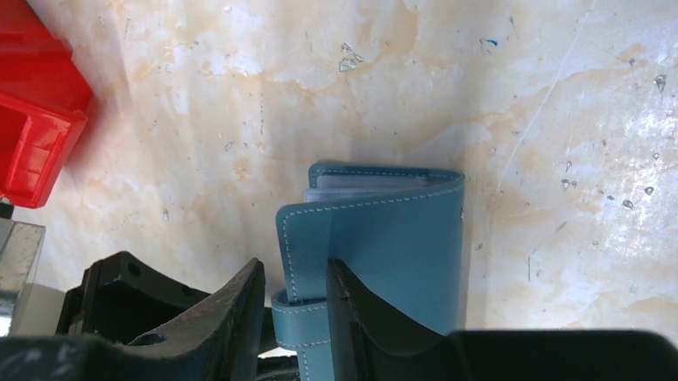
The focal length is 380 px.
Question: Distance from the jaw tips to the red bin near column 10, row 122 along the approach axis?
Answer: 17.1 centimetres

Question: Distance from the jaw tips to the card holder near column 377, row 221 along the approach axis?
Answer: 1.3 centimetres

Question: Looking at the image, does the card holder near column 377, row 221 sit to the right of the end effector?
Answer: Yes

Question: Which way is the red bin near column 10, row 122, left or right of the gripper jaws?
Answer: Left

